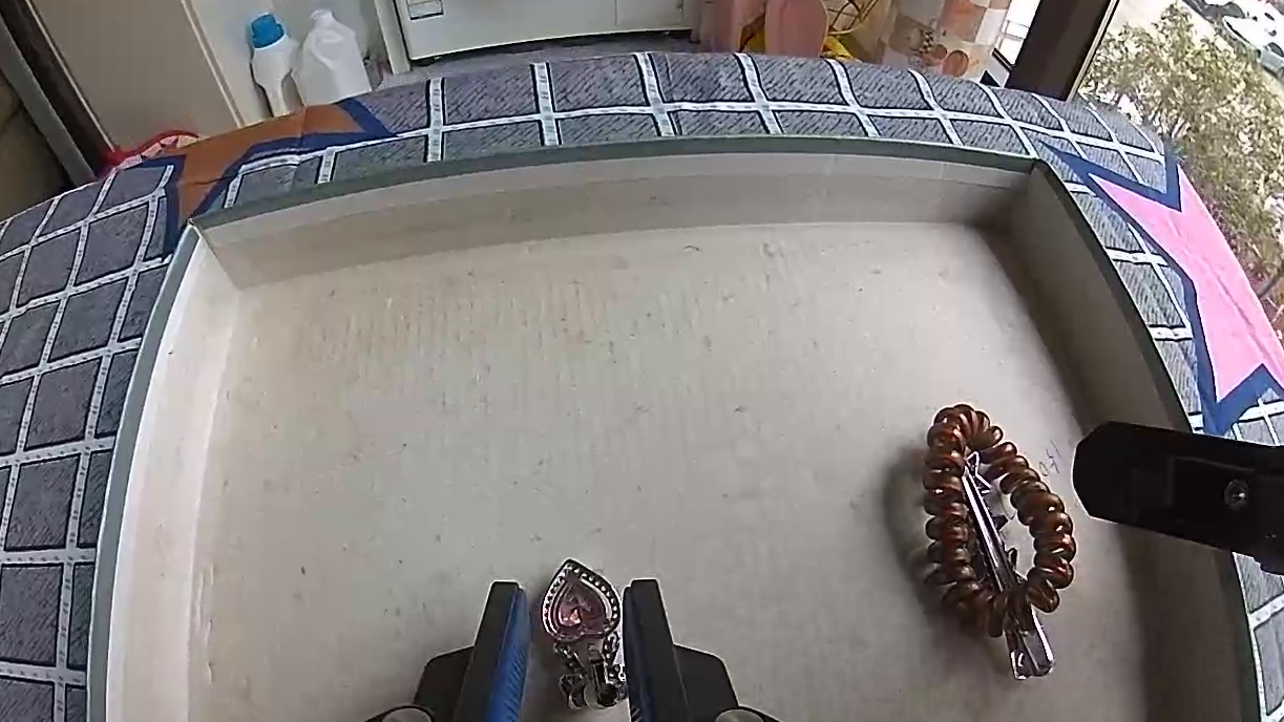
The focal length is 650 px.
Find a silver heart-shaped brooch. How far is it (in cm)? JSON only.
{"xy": [582, 628], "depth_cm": 13.7}
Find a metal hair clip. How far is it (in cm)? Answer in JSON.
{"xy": [1017, 640], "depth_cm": 12.6}
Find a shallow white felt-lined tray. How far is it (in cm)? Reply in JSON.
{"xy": [570, 179], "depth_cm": 17.8}
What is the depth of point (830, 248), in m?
0.192
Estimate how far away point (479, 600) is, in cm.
14.8
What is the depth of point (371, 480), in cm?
16.4
